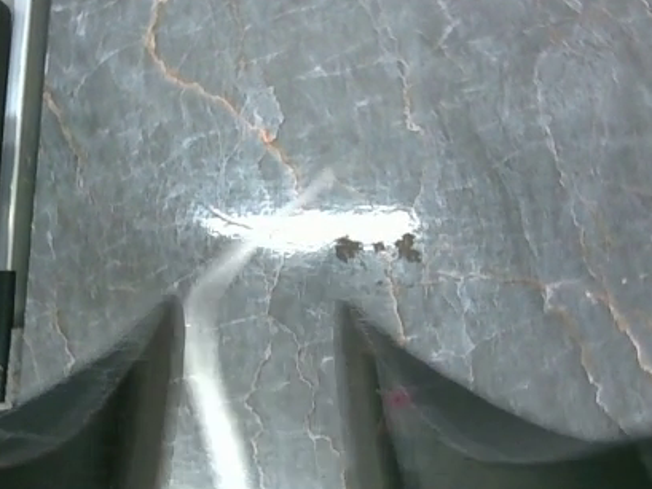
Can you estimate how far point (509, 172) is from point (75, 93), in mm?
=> 214 mm
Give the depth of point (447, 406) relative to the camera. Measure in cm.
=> 8.9 cm
